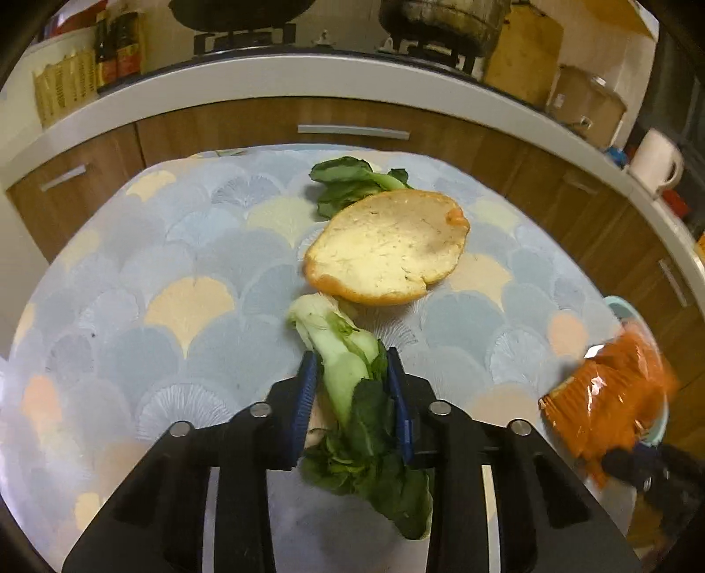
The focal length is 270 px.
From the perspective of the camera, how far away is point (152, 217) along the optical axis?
17.0cm

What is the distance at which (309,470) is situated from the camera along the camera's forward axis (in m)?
0.098

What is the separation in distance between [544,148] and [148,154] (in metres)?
0.613

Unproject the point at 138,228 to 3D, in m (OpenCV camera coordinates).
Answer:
(-0.171, -0.051, 0.163)

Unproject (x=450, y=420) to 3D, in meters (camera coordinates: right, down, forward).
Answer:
(0.029, 0.039, 0.071)

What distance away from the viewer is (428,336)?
0.489 feet

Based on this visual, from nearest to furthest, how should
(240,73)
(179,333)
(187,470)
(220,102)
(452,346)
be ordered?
(187,470), (179,333), (452,346), (240,73), (220,102)

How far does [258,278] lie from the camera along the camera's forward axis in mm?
155

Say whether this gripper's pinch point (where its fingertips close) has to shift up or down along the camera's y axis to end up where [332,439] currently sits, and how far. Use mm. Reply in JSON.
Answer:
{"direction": "down", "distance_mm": 24}

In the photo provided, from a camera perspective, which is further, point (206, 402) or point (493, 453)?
point (206, 402)

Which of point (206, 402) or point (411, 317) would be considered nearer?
point (206, 402)

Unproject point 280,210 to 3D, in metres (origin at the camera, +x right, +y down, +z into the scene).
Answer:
(-0.053, -0.060, 0.190)

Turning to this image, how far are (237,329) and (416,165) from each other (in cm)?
23.1

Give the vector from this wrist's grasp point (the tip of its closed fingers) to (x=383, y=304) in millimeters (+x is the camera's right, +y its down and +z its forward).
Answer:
(17, -28, 12)

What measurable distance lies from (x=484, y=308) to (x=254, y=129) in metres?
0.321

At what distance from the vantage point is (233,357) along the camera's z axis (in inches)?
4.95

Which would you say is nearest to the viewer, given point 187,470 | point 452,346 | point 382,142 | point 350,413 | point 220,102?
point 187,470

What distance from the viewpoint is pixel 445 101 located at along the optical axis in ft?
0.883

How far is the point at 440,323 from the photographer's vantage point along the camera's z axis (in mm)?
155

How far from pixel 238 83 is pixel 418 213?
0.258m

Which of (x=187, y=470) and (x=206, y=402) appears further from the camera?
(x=206, y=402)

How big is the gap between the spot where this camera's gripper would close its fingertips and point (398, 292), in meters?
0.047

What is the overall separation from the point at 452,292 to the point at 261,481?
154mm

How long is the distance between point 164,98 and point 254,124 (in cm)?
12.7

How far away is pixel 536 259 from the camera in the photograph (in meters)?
0.207

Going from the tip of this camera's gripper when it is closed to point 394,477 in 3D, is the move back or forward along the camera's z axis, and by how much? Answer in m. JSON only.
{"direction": "back", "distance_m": 0.053}

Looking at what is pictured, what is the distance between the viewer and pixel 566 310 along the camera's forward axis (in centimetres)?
17.7
